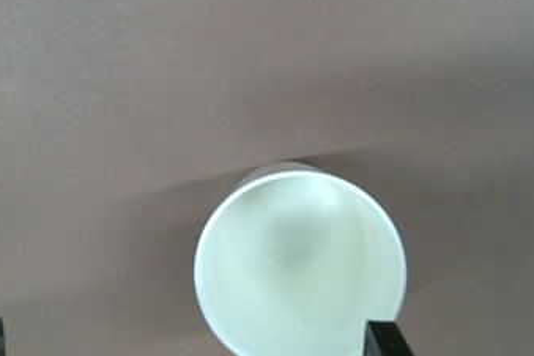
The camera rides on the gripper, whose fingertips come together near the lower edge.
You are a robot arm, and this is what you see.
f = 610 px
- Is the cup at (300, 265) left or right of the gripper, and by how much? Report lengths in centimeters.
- right 4.8 cm
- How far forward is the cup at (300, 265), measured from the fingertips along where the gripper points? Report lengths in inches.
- 5.3 in
